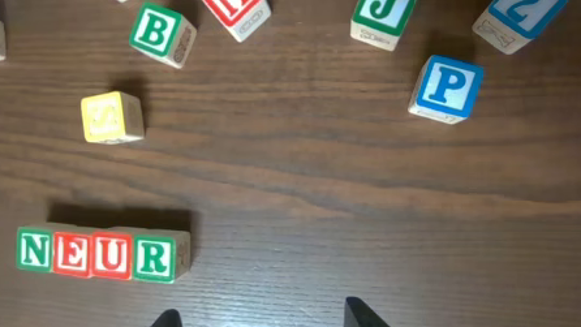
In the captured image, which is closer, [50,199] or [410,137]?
[410,137]

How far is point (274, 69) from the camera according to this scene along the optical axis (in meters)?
0.292

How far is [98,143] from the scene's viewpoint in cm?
30.6

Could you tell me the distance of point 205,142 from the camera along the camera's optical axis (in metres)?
0.296

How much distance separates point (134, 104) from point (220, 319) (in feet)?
0.539

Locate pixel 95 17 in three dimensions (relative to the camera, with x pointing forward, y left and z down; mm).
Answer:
(308, 146, -110)

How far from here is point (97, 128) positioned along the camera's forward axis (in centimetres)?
27.6

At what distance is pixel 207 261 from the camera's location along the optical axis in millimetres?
294

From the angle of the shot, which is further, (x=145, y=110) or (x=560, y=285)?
(x=145, y=110)

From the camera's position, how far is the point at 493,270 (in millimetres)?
273

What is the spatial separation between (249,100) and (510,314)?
21.5 centimetres

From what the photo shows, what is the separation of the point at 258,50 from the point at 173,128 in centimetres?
8.1

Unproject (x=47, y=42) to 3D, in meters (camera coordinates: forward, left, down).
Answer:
(0.313, 0.188, -0.094)

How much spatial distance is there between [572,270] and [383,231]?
11.2cm

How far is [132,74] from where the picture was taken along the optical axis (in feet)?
0.997

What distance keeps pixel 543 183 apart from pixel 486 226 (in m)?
0.042

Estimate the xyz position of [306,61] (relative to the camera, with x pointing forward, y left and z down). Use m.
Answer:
(0.289, -0.010, -0.068)

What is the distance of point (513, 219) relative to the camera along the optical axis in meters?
0.272

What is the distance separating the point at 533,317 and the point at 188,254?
0.736 ft

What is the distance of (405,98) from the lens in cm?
28.1
